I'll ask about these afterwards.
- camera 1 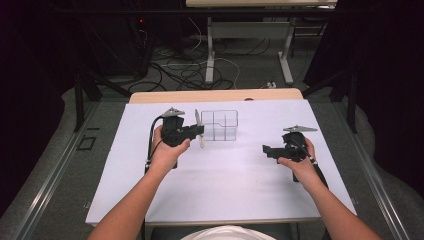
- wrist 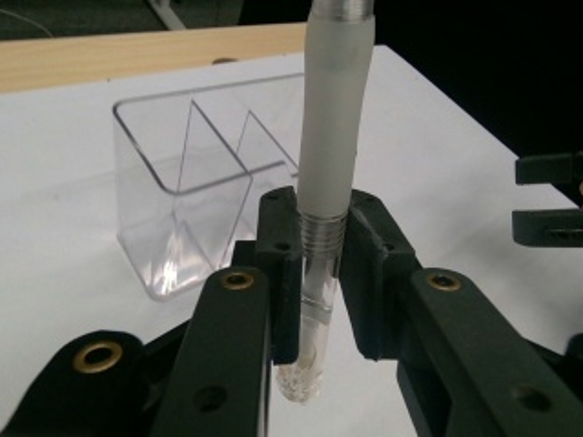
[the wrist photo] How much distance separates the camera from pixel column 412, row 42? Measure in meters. 0.842 meters
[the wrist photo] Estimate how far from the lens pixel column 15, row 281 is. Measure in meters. 0.217 meters
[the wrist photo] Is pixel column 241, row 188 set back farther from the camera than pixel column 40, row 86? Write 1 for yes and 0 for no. 0
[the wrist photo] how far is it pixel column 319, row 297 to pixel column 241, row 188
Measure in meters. 0.094 meters
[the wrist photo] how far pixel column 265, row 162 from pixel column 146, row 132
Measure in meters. 0.070 meters
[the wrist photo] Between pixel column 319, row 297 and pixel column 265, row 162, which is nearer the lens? Pixel column 319, row 297
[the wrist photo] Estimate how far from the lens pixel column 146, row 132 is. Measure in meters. 0.200 meters
